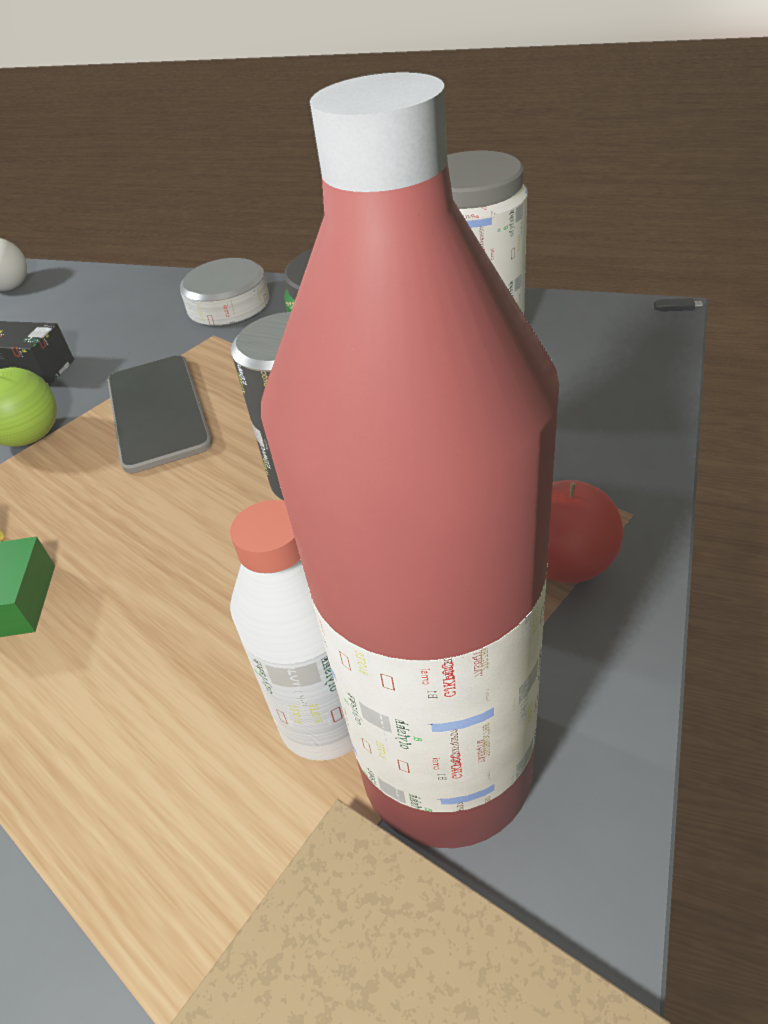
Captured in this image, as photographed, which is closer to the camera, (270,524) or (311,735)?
(270,524)

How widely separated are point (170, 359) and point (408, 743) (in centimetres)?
50.4

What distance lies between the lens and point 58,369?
2.279 feet

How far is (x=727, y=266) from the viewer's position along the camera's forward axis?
2.17 metres

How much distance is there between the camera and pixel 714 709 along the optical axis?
3.853 feet

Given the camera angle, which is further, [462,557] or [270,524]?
[270,524]

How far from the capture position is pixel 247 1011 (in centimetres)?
28.8

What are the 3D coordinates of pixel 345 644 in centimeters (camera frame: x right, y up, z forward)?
(-1.3, -4.6, 25.3)

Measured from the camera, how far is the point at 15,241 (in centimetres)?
290.8

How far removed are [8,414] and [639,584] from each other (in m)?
0.49

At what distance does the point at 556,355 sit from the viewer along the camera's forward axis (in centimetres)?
63.2

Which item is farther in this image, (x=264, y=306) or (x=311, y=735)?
(x=264, y=306)

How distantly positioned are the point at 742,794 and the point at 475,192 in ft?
3.14

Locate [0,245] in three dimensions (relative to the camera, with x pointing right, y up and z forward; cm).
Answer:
(-42.2, 29.3, 81.0)

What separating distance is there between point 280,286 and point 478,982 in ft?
2.18

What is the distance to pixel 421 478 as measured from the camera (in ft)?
0.61

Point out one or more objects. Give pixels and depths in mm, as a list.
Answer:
- plug (677,304): 657 mm
- bottle (285,634): 313 mm

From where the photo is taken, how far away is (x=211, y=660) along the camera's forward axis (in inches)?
17.37
